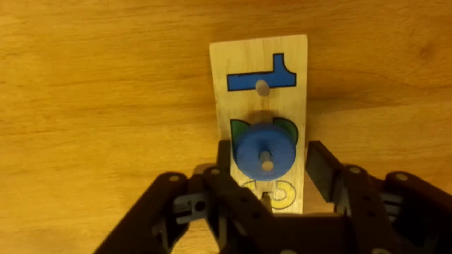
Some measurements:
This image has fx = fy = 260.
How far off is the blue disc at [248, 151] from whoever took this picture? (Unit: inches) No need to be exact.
6 inches.
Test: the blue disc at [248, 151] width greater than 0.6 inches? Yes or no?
Yes.
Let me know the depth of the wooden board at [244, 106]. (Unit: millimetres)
156 millimetres.
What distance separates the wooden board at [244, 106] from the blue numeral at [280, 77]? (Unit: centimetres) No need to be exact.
3 centimetres.
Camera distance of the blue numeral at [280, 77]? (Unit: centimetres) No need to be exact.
15 centimetres.
